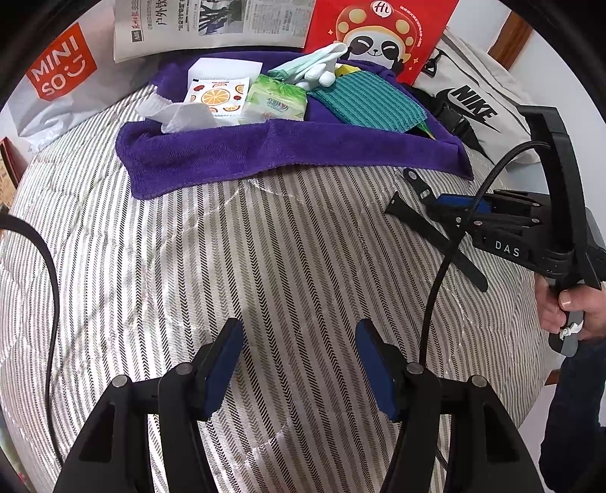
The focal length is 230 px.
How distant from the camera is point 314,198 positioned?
0.574ft

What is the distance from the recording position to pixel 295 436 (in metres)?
0.108

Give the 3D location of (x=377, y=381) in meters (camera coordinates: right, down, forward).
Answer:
(0.030, 0.046, 0.079)

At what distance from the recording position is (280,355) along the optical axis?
0.127 metres

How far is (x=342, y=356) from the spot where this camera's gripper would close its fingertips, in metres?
0.035

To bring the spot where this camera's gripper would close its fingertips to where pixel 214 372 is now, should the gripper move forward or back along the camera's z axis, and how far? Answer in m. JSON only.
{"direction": "back", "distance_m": 0.055}

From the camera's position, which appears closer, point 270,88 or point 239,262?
point 239,262

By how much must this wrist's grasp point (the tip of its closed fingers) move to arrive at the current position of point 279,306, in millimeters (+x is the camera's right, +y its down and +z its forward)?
(-12, -9, 8)

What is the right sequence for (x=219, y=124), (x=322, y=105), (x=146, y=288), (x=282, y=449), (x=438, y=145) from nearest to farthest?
(x=282, y=449)
(x=146, y=288)
(x=219, y=124)
(x=438, y=145)
(x=322, y=105)

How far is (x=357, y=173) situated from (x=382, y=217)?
1.92 inches

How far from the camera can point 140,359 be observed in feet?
0.352

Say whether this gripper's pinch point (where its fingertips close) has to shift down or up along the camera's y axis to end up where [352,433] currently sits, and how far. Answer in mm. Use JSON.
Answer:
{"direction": "down", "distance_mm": 71}

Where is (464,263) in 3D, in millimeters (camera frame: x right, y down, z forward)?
(161, 0, 185)

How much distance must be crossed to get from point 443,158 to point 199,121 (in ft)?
0.852

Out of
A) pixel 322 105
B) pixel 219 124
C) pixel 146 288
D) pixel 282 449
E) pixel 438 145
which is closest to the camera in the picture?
pixel 282 449

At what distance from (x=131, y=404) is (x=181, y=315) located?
0.241ft

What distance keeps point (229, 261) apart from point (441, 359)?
17.1cm

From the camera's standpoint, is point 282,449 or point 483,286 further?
point 483,286

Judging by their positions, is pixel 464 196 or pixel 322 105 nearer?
pixel 464 196

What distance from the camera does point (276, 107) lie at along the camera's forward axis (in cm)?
15.3

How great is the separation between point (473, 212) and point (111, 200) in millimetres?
297

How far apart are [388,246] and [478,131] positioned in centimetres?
39.1

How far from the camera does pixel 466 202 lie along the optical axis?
17.8 cm

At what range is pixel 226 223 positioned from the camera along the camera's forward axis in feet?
0.500

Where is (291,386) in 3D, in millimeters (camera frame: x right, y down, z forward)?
(-5, 71, 120)

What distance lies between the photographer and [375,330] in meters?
0.100

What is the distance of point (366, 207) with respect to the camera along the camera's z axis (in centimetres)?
18.2
